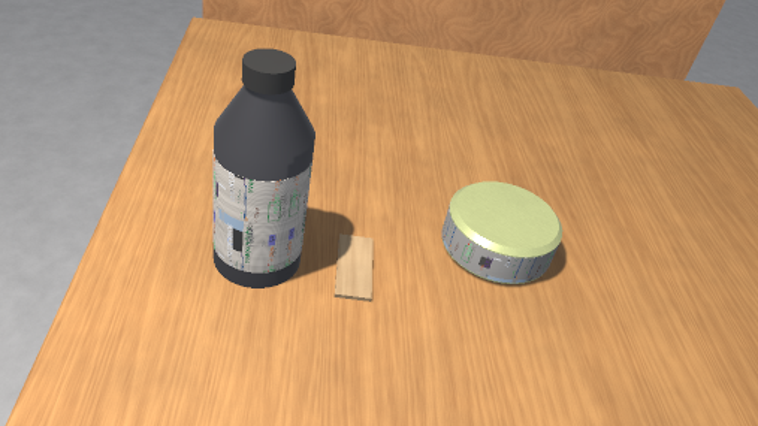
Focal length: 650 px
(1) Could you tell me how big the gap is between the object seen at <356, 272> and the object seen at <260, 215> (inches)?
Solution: 1.0
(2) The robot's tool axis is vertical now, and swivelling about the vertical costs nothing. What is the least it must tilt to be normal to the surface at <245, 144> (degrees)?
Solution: 60
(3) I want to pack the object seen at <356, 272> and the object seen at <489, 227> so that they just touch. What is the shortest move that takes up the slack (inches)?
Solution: 2.1
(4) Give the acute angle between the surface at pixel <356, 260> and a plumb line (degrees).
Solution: 90
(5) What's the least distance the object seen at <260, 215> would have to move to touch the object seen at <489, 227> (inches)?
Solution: 4.3
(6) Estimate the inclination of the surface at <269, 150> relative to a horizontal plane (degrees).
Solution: 60
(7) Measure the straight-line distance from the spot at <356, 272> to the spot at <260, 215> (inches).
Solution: 3.7
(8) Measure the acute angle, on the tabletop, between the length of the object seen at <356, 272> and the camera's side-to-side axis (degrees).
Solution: 90
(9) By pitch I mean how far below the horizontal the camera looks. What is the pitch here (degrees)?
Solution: 39
